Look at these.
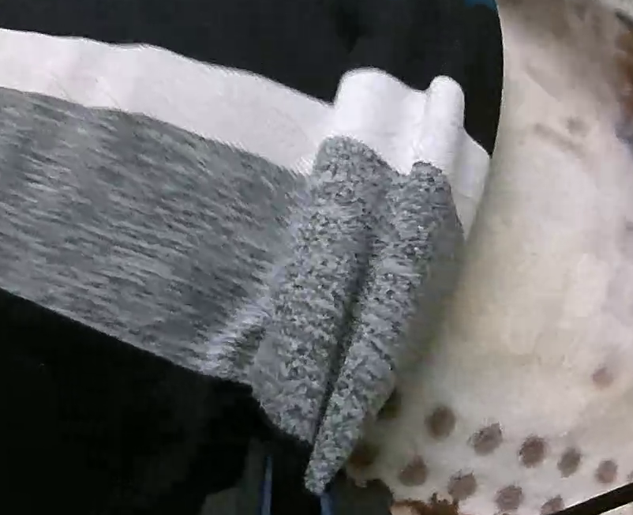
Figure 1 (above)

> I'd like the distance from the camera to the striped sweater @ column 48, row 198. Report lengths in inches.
4.4 inches
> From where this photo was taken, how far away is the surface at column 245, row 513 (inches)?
3.2 inches
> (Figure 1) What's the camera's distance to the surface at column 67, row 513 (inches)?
3.9 inches
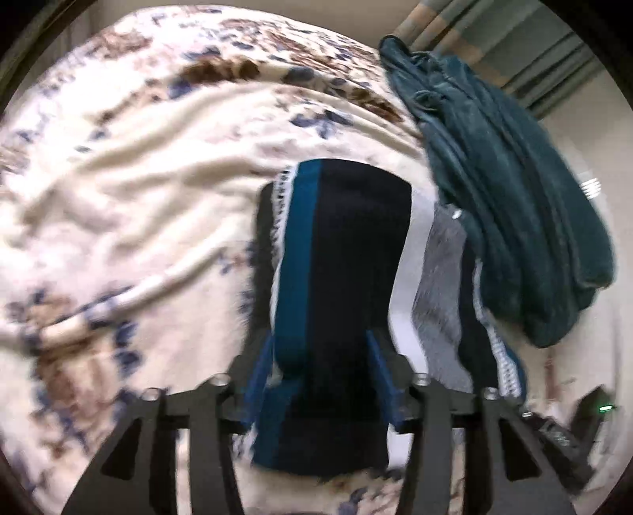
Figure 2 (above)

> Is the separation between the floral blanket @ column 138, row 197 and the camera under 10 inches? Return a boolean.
True
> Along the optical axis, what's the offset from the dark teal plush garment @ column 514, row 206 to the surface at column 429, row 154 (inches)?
2.7 inches
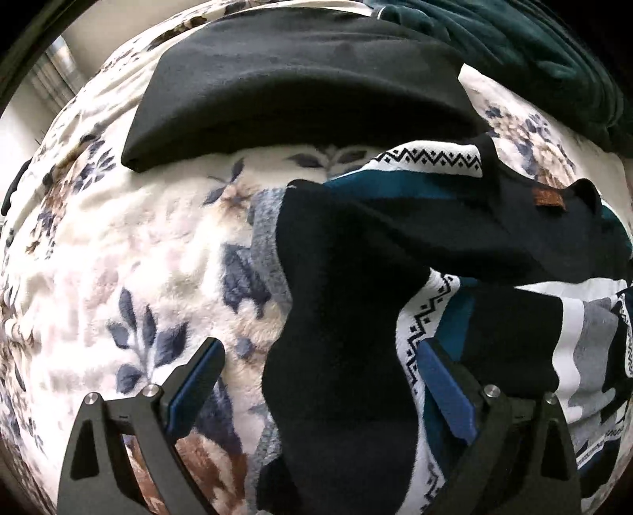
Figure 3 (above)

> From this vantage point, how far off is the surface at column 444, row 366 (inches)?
3.2 inches
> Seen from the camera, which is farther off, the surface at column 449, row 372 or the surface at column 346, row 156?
The surface at column 346, row 156
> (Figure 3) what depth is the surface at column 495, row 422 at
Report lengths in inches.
1.9 inches
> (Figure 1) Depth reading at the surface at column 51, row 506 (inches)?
3.9 inches
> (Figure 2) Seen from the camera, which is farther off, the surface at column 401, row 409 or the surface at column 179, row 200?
The surface at column 179, row 200
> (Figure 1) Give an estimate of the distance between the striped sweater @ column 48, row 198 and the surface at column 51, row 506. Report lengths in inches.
3.2 inches
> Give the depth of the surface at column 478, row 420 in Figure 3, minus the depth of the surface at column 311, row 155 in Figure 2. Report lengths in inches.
-7.9 inches
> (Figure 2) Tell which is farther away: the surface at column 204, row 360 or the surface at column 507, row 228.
The surface at column 507, row 228
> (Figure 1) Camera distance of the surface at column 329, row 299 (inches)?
4.2 inches
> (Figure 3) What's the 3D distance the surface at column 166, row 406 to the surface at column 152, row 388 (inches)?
0.4 inches
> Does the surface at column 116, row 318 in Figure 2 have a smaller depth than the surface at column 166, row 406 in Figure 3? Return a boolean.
False
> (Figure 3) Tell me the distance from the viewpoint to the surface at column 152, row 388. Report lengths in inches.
2.5 inches
